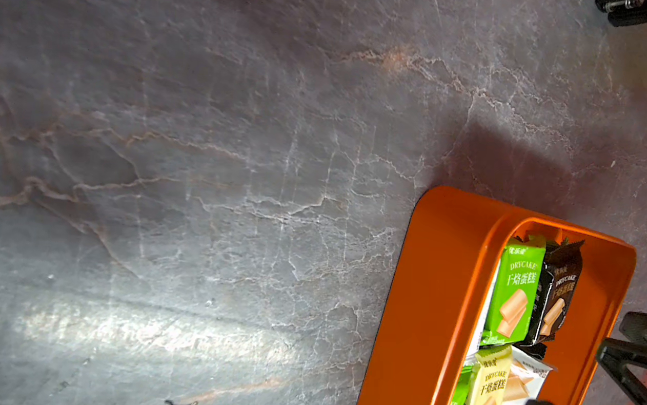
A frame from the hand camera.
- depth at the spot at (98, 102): 12.6 centimetres
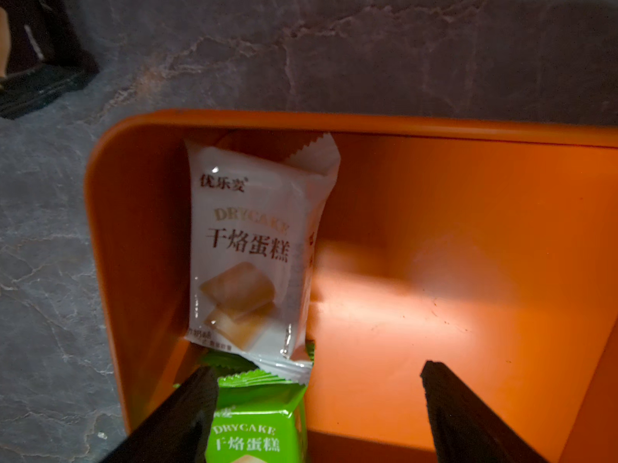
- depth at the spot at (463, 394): 7.4 centimetres
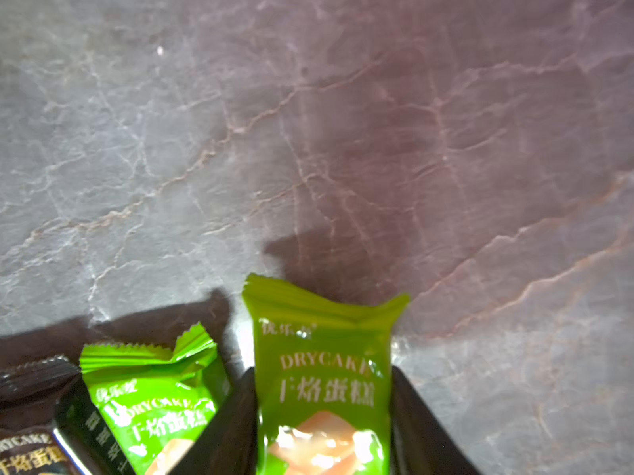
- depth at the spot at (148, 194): 9.3 centimetres
